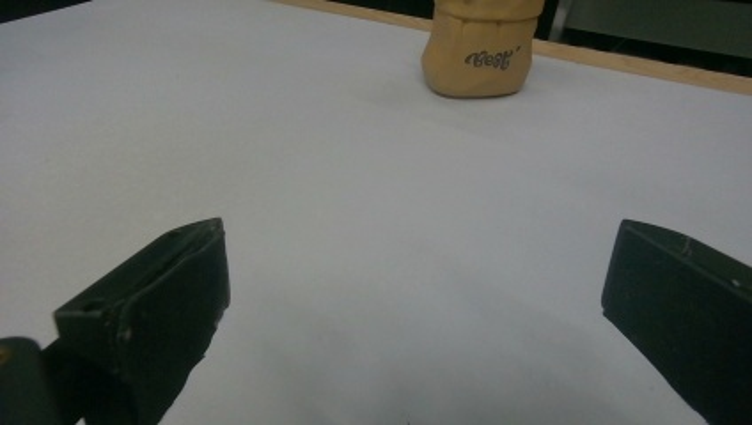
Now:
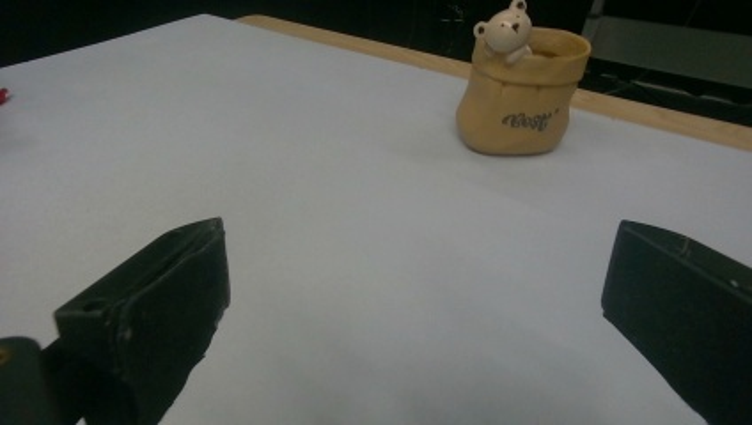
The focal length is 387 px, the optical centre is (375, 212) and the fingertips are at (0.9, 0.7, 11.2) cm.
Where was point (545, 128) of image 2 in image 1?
[507, 66]
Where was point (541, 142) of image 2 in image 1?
[506, 82]
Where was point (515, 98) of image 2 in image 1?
[476, 35]
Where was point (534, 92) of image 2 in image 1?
[495, 28]
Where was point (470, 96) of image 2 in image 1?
[433, 38]
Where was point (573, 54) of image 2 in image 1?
out of view
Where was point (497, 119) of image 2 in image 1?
[460, 59]
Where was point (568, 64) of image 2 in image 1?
out of view
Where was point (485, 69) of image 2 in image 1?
[445, 8]
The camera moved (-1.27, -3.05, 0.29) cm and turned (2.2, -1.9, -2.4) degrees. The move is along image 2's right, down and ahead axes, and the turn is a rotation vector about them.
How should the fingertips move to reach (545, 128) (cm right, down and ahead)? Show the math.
Same point in image 1: (507, 66)
Lens distortion: small
With the camera's turn undone = (507, 66) rotated by (-2.2, 1.9, 2.4) degrees = (525, 87)
Parallax in y = 87 − 128 = -41 px
Pixels from centre = 87 − 212 = -125 px
Depth = (focal length × move down − pixels from centre × move ahead) / parallax = (387 × (-3.05) − (-125) × 0.29) / (-41) = (-1180.35 − (-36.25)) / (-41) = -1144.1 / (-41) = 27.9 cm
Right of the camera = (x − centre x) × depth / focal length = (545 − 375) × 27.9 / 387 = 12.3 cm
Down from the camera = (y − centre y) × depth / focal length = (128 − 212) × 27.9 / 387 = -6.1 cm
Offset = (right, down, depth) − fingertips = (12.3, -6.1, 27.9) − (0.9, 0.7, 11.2) = (11.4, -6.8, 16.7) cm
If I closed now, would that point be between the fingertips? no
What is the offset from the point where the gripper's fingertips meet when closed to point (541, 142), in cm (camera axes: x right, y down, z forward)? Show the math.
Same point in image 1: (506, 82)
Lens distortion: small
With the camera's turn undone = (506, 82) rotated by (-2.2, 1.9, 2.4) degrees = (524, 103)
Parallax in y = 103 − 142 = -39 px
Pixels from centre = 103 − 212 = -109 px
Depth = (focal length × move down − pixels from centre × move ahead) / parallax = (387 × (-3.05) − (-109) × 0.29) / (-39) = (-1180.35 − (-31.61)) / (-39) = -1148.74 / (-39) = 29.5 cm
Right of the camera ≈ 12.8 cm
Down from the camera ≈ -5.3 cm
Offset = (right, down, depth) − fingertips = (12.8, -5.3, 29.5) − (0.9, 0.7, 11.2) = (11.9, -6.0, 18.3) cm
If I closed now, would that point be between the fingertips? no
